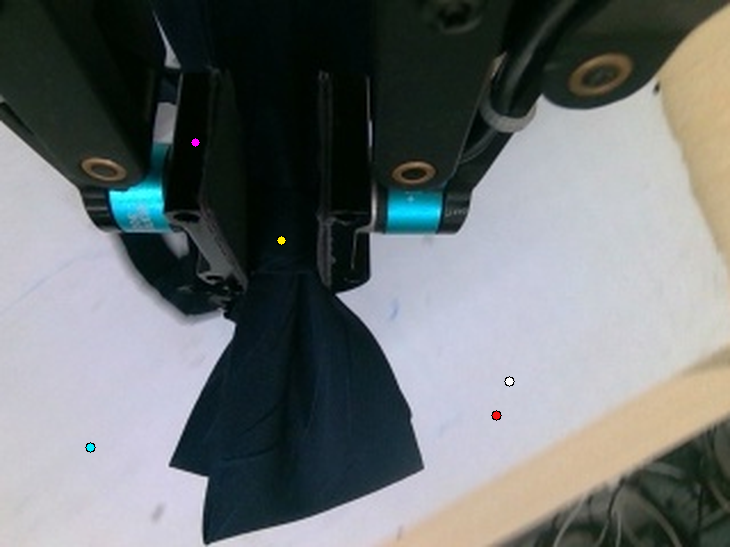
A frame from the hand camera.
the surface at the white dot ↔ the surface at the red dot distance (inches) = 0.8
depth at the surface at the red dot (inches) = 9.5
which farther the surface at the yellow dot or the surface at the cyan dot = surface at the cyan dot
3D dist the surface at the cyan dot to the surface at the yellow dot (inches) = 7.2
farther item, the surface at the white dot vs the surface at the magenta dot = surface at the white dot
